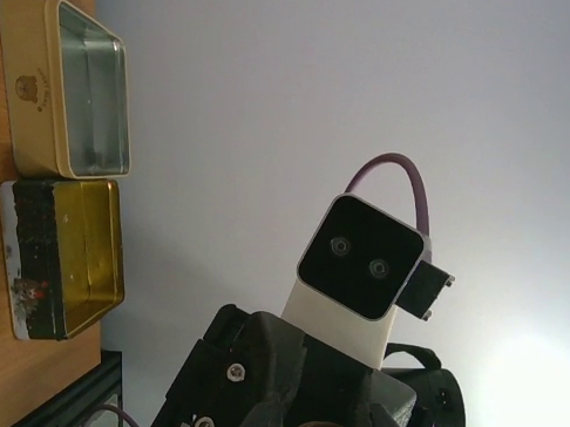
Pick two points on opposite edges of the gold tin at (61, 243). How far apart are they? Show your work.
Actual size ≈ 16.4 cm
Endpoints: (57, 181), (68, 336)
Size in the image = √((68 − 57)² + (336 − 181)²) = 155 px
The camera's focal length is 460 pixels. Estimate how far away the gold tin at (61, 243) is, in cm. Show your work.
Depth = focal length × actual size / size in the image = 460 × 16.4 / 155 = 48.7 cm
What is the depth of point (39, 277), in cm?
46.7
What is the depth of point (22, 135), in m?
0.467
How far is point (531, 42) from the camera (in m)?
0.731
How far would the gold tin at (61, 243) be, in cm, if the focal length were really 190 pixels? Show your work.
Depth = focal length × actual size / size in the image = 190 × 16.4 / 155 = 20.1 cm
